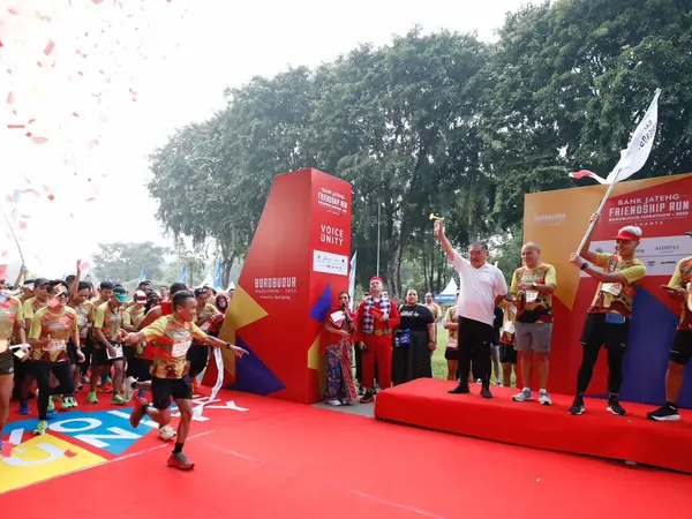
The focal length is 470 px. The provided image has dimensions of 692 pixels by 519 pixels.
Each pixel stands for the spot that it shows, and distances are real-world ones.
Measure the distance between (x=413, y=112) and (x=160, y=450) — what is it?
41.5 feet

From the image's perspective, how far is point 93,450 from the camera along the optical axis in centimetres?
395

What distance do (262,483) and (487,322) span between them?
9.15ft

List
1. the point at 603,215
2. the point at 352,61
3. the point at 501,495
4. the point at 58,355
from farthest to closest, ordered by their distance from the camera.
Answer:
1. the point at 352,61
2. the point at 603,215
3. the point at 58,355
4. the point at 501,495

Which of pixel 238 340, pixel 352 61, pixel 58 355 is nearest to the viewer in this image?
pixel 58 355

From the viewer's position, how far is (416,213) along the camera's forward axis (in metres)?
15.8

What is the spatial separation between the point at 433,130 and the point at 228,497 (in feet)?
44.2

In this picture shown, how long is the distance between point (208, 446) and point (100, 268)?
4099 centimetres

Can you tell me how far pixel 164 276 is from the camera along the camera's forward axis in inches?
2060

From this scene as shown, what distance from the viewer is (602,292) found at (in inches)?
181

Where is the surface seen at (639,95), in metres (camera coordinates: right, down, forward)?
(5.95, -3.36, 10.24)

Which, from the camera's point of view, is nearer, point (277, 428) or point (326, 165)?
point (277, 428)

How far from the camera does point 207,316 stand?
647 cm

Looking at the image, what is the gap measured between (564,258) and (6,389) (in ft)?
19.1

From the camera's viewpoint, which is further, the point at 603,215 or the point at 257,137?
the point at 257,137

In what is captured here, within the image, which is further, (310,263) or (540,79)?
(540,79)

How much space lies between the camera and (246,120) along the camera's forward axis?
16312 mm

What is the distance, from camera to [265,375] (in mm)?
6659

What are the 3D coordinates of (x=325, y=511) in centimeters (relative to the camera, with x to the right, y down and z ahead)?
(-14, 164, 309)

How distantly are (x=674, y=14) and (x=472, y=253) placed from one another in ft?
28.3

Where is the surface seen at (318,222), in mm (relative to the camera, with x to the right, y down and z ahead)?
(-385, -519, 6519)

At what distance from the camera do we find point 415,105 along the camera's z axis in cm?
1441

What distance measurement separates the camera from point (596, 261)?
5186mm
